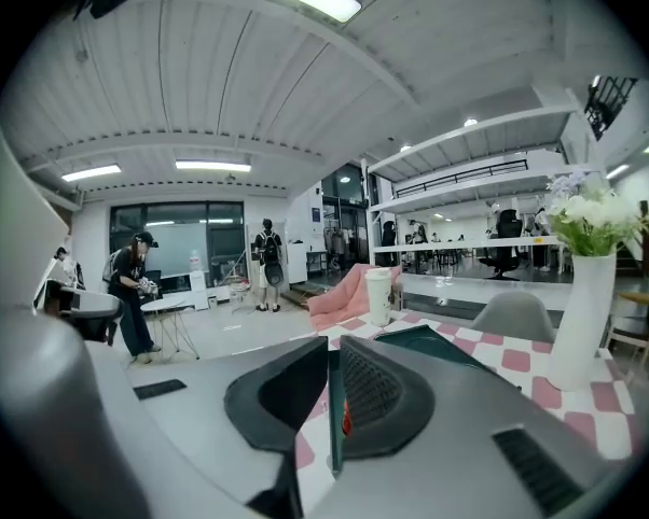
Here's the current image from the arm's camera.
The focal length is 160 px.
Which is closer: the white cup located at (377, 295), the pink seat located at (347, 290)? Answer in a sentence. That would be the white cup.
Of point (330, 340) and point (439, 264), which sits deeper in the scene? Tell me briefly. Farther: point (439, 264)
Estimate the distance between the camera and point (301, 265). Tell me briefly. Depth: 4.36 m.
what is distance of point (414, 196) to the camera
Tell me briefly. Looks like 1.23 m.
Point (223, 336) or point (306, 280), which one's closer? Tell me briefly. Going with point (223, 336).
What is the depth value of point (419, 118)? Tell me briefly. About 1.51 m.
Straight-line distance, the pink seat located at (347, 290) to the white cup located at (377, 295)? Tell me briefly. Around 1.18 m.
